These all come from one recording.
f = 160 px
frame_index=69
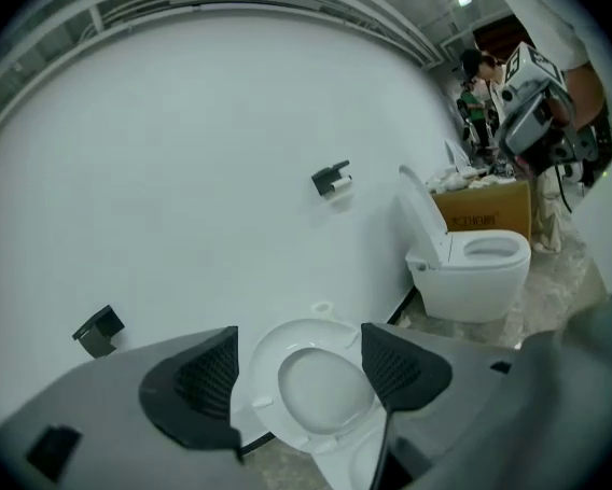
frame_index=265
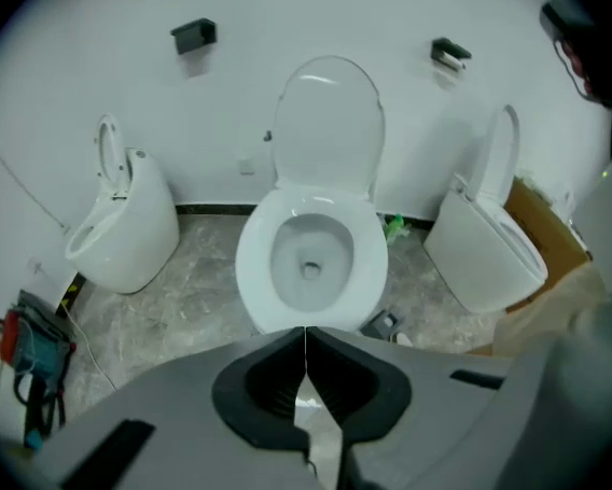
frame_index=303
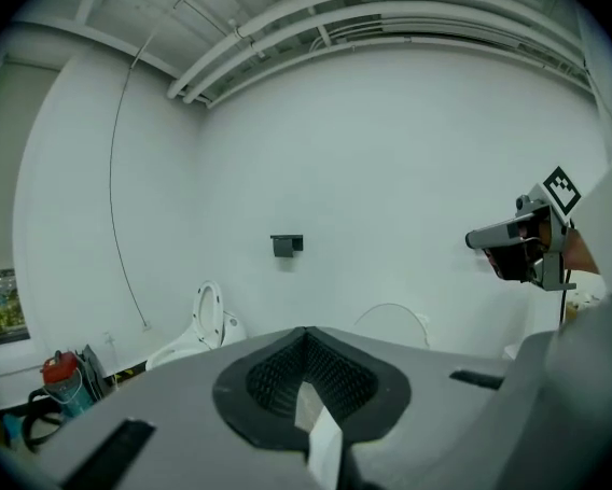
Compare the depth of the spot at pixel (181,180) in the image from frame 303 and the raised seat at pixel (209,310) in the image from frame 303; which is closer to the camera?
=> Going with the raised seat at pixel (209,310) in the image from frame 303.
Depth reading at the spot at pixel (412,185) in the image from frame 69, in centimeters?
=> Around 84.3 cm.
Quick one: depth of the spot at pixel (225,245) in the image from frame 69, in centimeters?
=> I'd estimate 54.9 cm.
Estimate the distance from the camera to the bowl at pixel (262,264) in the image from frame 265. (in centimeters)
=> About 32.5 cm from the camera.
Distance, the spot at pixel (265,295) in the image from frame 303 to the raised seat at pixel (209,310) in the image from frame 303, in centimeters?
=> I get 39.9 cm.
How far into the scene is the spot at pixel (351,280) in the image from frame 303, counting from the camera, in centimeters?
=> 90.6 cm, roughly.
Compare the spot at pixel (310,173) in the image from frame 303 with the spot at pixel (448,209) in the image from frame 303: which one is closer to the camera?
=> The spot at pixel (448,209) in the image from frame 303 is closest.
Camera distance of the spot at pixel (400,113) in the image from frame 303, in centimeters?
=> The depth is 74.8 cm.
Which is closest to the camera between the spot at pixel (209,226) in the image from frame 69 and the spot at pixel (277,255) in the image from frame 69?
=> The spot at pixel (209,226) in the image from frame 69 is the nearer one.
